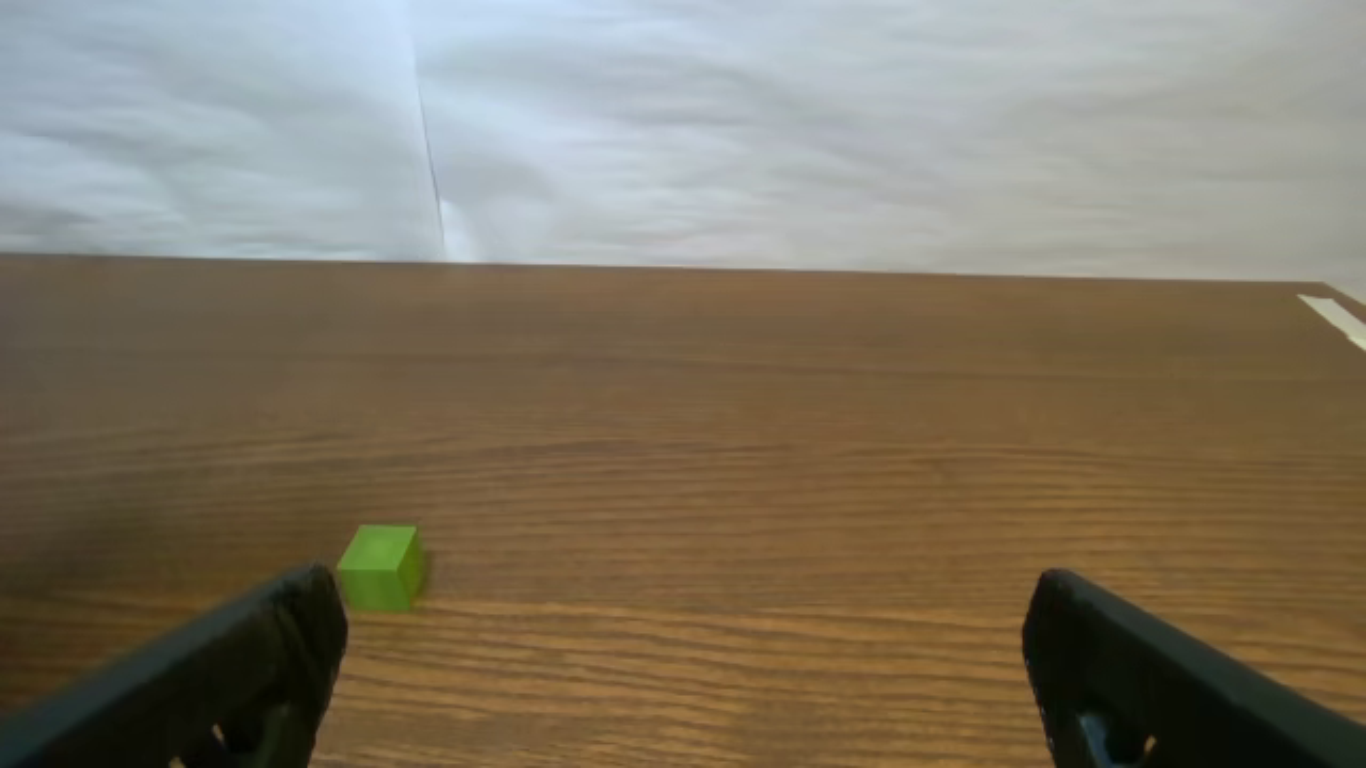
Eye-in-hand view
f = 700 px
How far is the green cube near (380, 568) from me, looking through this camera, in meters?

around 0.302 meters

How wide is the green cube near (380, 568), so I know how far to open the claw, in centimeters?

around 3.6 centimeters

